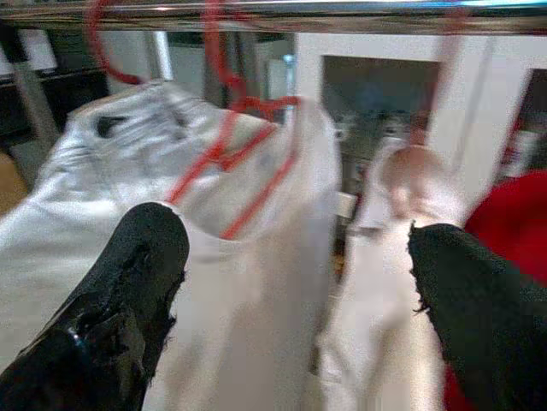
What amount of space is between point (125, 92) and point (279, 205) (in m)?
0.156

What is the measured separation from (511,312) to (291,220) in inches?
10.65

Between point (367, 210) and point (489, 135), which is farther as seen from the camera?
point (489, 135)

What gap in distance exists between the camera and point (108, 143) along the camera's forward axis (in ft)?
0.886

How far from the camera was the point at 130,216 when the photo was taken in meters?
0.092

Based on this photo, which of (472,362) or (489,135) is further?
(489,135)

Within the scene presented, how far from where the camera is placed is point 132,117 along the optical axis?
0.904 feet

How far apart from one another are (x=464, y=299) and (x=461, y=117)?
62.9cm

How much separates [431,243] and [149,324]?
0.240 ft

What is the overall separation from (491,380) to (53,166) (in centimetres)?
28.6

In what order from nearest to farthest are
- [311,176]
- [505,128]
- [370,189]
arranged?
[370,189], [311,176], [505,128]

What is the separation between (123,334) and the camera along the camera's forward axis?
0.211ft

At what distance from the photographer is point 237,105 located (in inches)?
10.10

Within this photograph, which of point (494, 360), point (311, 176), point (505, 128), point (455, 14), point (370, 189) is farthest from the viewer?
point (505, 128)

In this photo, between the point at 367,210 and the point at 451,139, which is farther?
the point at 451,139

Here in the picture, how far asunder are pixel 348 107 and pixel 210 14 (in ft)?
2.272

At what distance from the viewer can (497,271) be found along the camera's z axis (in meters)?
0.069

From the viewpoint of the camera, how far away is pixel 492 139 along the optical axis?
59.8 centimetres

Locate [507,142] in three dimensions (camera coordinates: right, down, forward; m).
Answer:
(0.403, -0.101, 0.593)

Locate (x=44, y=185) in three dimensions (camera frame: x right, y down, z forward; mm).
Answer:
(-172, -12, 259)

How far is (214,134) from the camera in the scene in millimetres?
325

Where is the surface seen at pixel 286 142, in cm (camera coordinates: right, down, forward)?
(1.3, -5.8, 34.1)

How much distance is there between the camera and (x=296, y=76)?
0.771 metres
